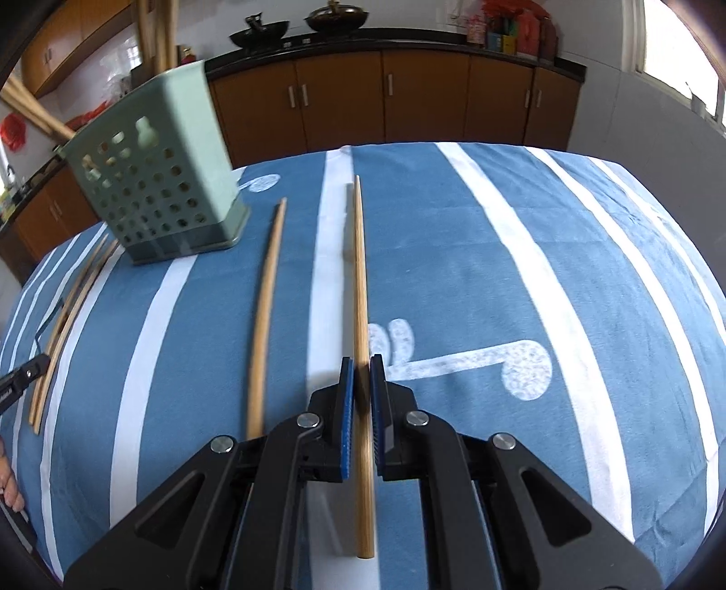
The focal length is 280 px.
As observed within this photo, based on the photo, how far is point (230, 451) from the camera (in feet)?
0.204

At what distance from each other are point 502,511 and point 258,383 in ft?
0.382

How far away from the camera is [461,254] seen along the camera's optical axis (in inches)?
6.88

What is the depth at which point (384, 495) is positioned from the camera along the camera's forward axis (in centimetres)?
9.4

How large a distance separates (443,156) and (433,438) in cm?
28.8

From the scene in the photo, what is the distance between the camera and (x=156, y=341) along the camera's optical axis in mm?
149

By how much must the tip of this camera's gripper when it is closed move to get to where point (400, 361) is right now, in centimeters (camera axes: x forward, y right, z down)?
(0.4, 1.7, -0.4)

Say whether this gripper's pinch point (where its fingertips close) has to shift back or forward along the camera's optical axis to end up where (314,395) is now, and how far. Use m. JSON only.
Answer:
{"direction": "back", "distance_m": 0.032}

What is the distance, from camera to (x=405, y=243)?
18.5 cm

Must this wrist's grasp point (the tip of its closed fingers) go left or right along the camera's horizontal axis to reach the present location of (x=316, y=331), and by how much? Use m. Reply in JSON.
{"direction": "left", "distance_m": 0.026}

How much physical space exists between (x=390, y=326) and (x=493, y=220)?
125 mm

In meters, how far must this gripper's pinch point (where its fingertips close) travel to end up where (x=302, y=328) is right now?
0.043

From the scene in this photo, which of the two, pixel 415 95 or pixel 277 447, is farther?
pixel 415 95

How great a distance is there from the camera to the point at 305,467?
65 mm

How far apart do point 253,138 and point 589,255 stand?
137.6 cm

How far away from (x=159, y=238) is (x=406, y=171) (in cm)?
23.3

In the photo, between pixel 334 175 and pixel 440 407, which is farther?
pixel 334 175

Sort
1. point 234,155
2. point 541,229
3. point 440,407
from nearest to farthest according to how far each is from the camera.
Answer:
point 440,407 < point 541,229 < point 234,155

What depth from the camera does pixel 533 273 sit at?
0.160 m

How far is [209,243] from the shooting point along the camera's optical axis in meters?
0.197

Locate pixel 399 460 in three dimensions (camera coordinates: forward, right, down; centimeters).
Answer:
(6.7, 1.0, 4.5)

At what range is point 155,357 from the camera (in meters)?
0.141

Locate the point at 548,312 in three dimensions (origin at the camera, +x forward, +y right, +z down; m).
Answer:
(0.141, 0.110, 0.011)

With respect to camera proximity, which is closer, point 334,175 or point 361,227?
point 361,227

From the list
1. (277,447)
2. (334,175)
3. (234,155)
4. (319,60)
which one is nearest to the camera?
(277,447)

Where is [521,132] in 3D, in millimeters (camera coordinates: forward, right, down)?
(1162, 865, -889)

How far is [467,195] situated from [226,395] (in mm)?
231
